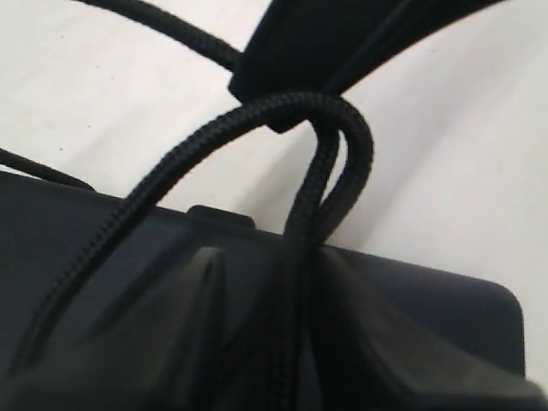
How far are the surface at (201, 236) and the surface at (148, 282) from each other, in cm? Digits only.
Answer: 2.6
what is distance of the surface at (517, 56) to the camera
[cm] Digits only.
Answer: 31.6
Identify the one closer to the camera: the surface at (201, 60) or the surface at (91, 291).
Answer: surface at (91, 291)
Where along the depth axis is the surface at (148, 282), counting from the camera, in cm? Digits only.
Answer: 16.1
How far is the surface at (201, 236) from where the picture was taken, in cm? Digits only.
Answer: 17.0
